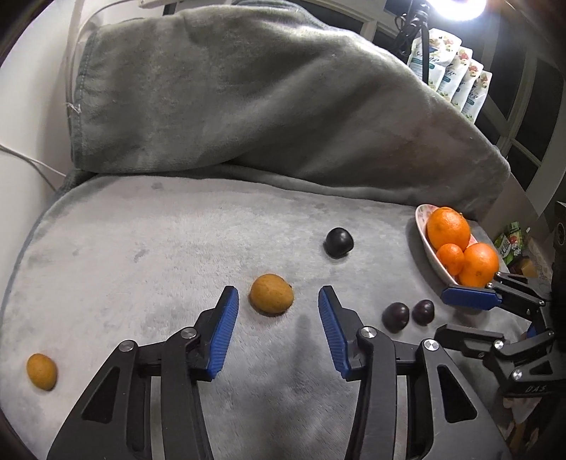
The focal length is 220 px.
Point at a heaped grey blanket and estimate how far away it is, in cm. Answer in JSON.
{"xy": [265, 105], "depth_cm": 18.5}
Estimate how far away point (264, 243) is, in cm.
19.2
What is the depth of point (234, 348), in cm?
12.4
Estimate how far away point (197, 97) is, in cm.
17.4
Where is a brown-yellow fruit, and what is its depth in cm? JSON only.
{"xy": [271, 293], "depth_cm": 13.9}
